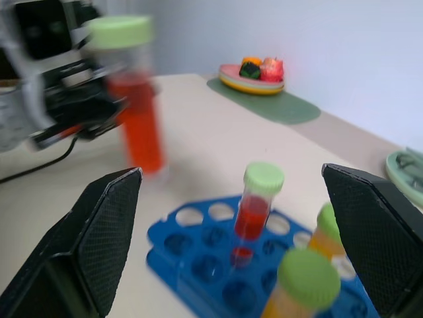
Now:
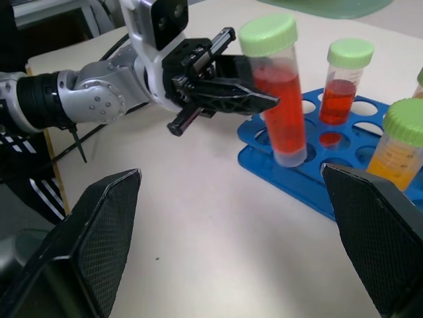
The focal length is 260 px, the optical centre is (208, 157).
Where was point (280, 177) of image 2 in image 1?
[183, 293]
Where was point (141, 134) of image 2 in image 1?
[47, 209]
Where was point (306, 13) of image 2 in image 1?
[249, 110]
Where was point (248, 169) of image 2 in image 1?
[155, 272]
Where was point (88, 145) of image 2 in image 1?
out of view
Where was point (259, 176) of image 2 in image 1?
[164, 284]
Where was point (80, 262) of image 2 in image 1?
on the gripper
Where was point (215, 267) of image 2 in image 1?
out of view
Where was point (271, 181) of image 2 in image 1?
[175, 294]
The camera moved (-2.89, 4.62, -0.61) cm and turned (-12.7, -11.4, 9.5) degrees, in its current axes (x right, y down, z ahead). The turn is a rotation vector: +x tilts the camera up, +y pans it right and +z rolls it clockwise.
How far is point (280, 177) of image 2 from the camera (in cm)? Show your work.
Same point in image 1: (183, 293)
Lens distortion: small
Without the rotation = (183, 293) rotated by (12.7, 11.4, -9.5) degrees = (251, 225)
Disparity in y = 225 − 177 = 48 px
Pixels from centre = 225 − 157 = 68 px
Depth = (focal length × move down − pixels from centre × move ahead) ÷ disparity = (260 × 4.62 − 68 × (-0.61)) ÷ 48 = (1201.2 − (-41.48)) ÷ 48 = 1242.68 ÷ 48 = 25.9 cm
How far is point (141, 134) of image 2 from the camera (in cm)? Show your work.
Same point in image 1: (47, 209)
Lens distortion: small
Without the rotation = (47, 209) rotated by (12.7, 11.4, -9.5) degrees = (119, 168)
Disparity in y = 168 − 134 = 34 px
Pixels from centre = 168 − 157 = 11 px
Depth = (focal length × move down − pixels from centre × move ahead) ÷ disparity = (260 × 4.62 − 11 × (-0.61)) ÷ 34 = (1201.2 − (-6.71)) ÷ 34 = 1207.91 ÷ 34 = 35.5 cm
